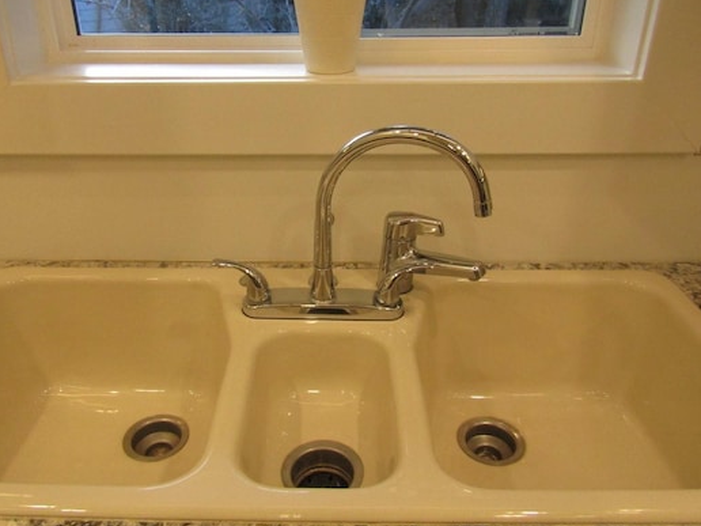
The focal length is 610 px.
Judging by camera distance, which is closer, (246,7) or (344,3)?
(344,3)

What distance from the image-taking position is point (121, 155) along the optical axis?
0.95 m

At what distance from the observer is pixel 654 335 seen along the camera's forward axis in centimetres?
98

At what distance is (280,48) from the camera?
3.43ft

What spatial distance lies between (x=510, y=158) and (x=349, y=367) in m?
0.41

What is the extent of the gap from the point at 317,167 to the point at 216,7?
34cm

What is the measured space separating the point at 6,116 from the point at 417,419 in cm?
75

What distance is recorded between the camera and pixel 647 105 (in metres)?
0.92

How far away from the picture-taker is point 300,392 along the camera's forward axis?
949mm

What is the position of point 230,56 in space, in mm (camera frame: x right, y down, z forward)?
(-206, -354, 1034)

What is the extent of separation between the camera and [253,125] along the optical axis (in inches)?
36.3

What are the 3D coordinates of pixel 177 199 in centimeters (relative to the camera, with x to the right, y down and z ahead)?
(-29, -11, 100)

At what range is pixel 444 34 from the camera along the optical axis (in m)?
1.06

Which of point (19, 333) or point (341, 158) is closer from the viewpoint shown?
point (341, 158)

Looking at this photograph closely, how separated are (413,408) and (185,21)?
756 mm

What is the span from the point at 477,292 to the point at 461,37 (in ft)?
1.42

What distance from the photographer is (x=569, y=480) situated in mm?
894

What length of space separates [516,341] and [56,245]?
80cm

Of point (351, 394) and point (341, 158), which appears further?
point (351, 394)

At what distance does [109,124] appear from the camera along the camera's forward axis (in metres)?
0.92

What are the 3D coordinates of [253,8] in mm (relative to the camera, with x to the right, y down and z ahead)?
(-167, -437, 1037)
